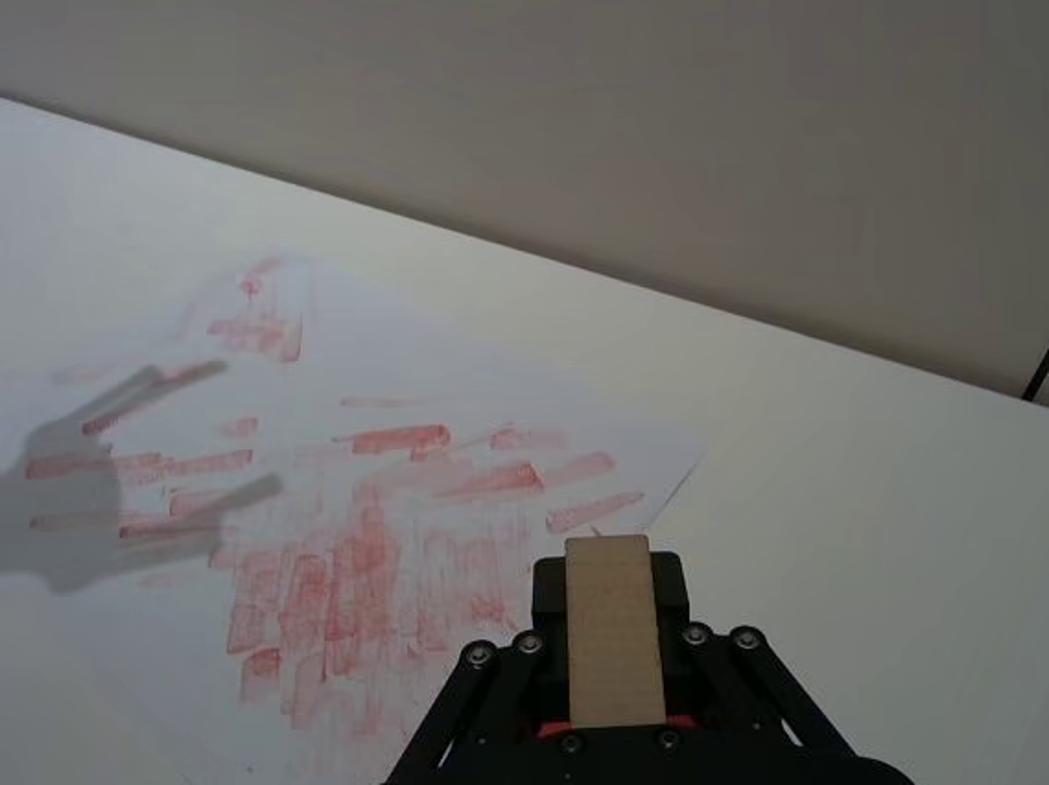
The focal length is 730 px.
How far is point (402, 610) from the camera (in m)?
0.261
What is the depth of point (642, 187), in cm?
37.0
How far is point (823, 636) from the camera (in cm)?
25.1
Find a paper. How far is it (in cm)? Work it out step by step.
Location: (308, 492)
Edges: (104, 680), (462, 337)
Apparent size = sqrt((462 - 104)**2 + (680 - 337)**2) = 496 px
Actual size ~ 20.0 cm
Depth = focal length * actual size / apparent size = 730 * 20.0 / 496 = 29.4 cm
